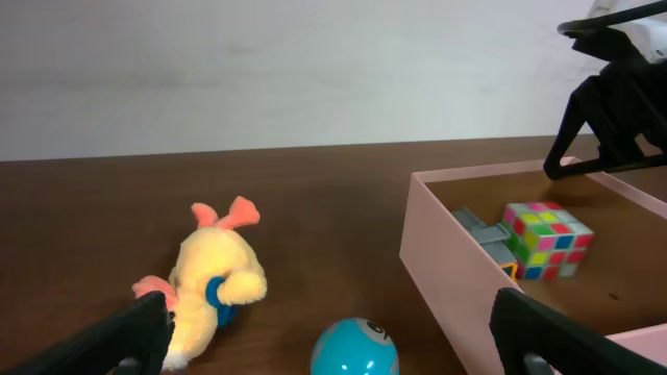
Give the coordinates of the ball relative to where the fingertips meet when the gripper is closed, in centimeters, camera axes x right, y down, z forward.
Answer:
1.3, 6.5, 11.2
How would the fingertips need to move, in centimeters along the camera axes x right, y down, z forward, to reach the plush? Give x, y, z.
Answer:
-9.3, 3.7, 17.1
